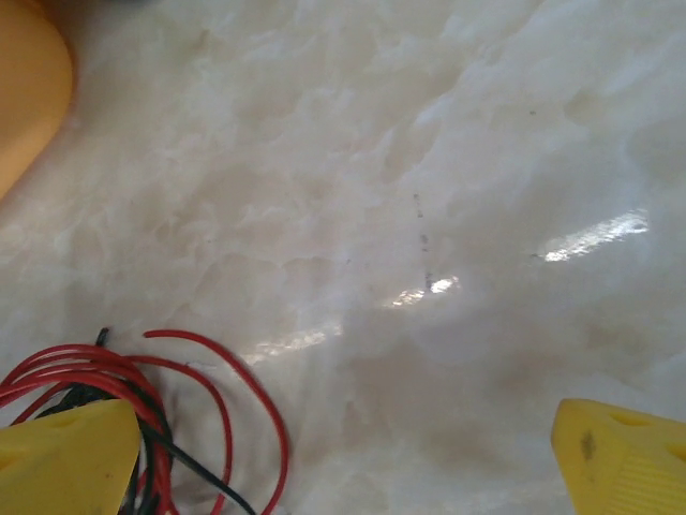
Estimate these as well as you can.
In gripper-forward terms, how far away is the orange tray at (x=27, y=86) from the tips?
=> In the gripper's forward direction, the gap from the tips to the orange tray at (x=27, y=86) measures 13.6 cm.
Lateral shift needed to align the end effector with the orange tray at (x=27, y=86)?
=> The TCP must translate sideways to align with the orange tray at (x=27, y=86), by 14.3 cm to the left.
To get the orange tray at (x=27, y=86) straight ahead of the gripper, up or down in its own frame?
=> In gripper coordinates, pointing straight at the orange tray at (x=27, y=86) requires the gripper to move up.
